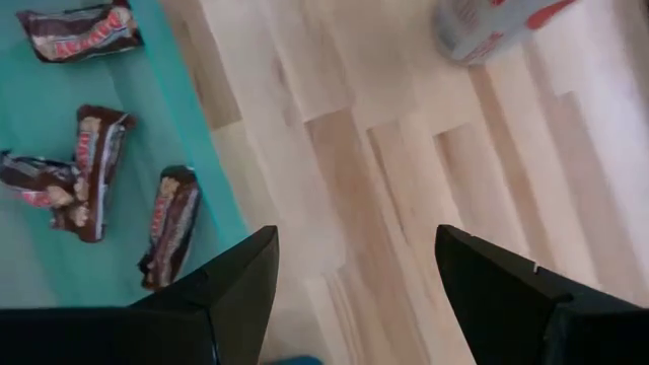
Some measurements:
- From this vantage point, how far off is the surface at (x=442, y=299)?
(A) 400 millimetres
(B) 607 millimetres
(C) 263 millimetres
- C
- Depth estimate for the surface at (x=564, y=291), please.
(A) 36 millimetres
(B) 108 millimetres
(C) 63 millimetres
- C
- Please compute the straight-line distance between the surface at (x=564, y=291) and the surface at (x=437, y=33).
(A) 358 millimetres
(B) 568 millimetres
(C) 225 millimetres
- C
